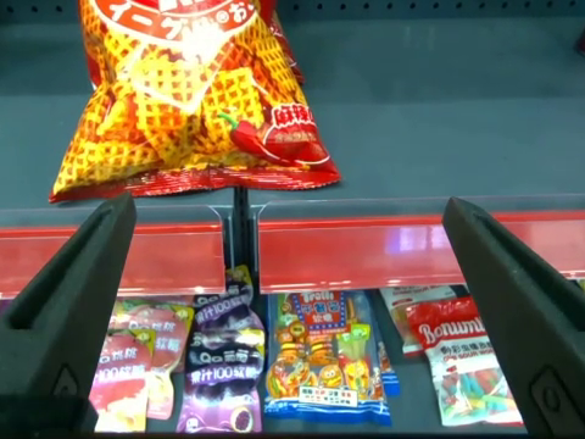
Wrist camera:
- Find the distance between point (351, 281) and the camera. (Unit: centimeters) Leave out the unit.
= 20.8
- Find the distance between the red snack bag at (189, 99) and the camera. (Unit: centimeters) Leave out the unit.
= 17.7
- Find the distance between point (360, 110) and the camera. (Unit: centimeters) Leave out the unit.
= 27.8
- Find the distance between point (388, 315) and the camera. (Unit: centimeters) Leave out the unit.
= 58.6
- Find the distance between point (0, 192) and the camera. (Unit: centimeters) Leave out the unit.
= 20.5
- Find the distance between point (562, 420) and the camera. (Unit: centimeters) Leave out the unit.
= 8.0
